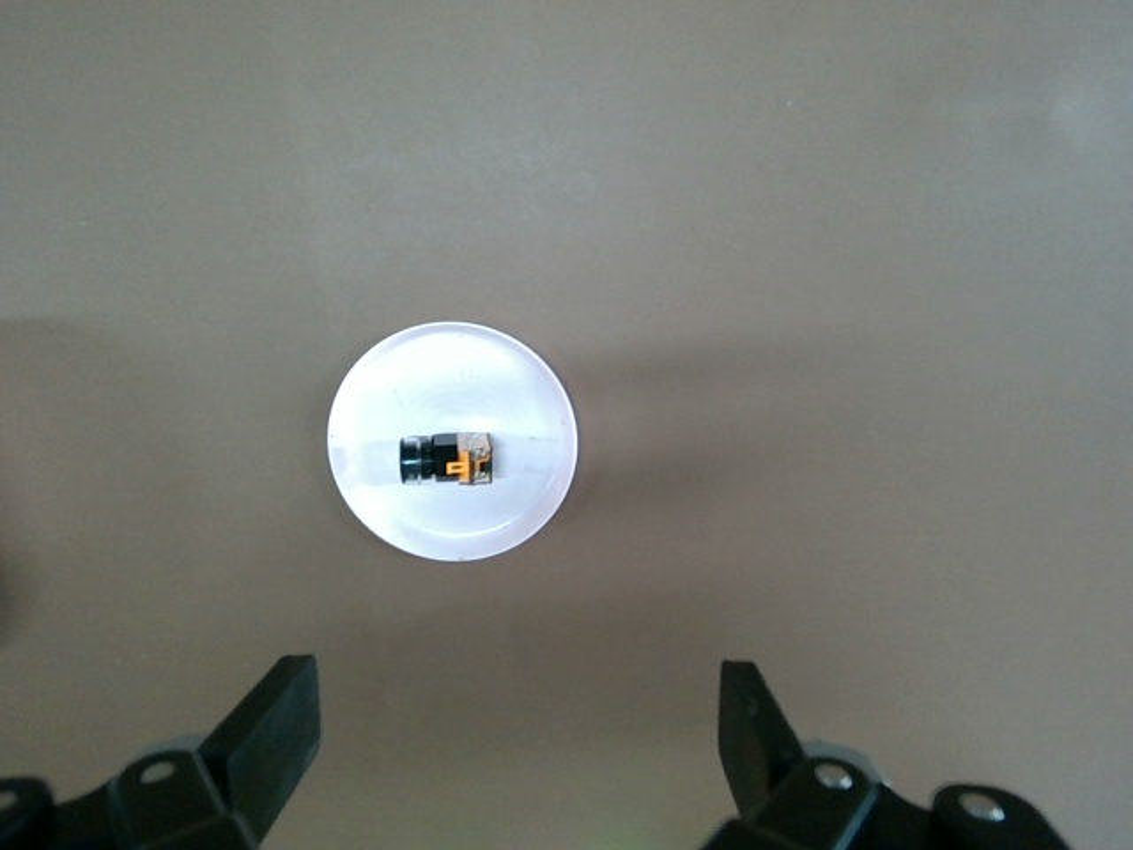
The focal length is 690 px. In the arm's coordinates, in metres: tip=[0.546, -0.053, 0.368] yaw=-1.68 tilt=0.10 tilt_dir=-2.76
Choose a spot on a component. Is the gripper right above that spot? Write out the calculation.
Component: pixel (443, 455)
Where the gripper would land: (528, 408)
Offset right in the image ≈ -0.062 m
Offset up in the image ≈ -0.028 m
Image right, in the arm's axes = (cos(yaw), sin(yaw)) = (cos(-1.68), sin(-1.68)) = (-0.109, -0.994)
Image up, in the arm's axes = (-sin(yaw), cos(yaw)) = (0.994, -0.109)
Move = offset right * image right + offset up * image up = -0.062 * (-0.109, -0.994) + (-0.028) * (0.994, -0.109) = (-0.021, 0.065) m
Target = tip + move = (0.546, -0.053) + (-0.021, 0.065) = (0.525, 0.012) m
Length of the move = sqrt((-0.021)^2 + 0.065^2) = 0.068 m
Lined up (within 0.02 m)? 0.068 >= 0.02, so no
